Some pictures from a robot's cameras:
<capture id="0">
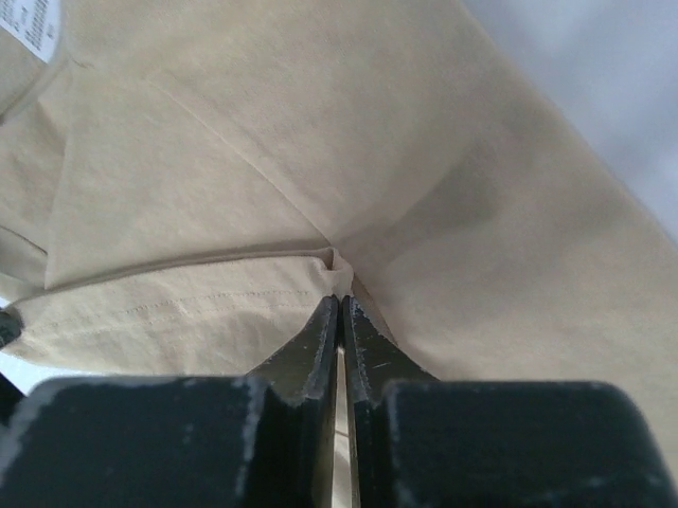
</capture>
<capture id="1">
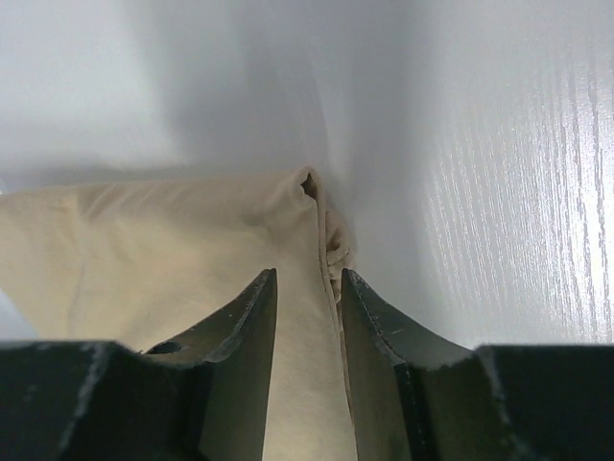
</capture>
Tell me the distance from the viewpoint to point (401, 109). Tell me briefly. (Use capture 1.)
Maybe 0.155m.
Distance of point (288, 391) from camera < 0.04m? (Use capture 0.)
No.
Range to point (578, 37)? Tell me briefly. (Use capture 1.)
0.127m from the camera.
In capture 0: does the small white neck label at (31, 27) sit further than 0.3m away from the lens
No.
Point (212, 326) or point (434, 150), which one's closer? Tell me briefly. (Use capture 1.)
Point (212, 326) is the nearer one.
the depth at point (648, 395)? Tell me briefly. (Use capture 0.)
I'd estimate 0.143m.
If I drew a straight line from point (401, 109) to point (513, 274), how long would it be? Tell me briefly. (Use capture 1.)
I'd say 0.087m.
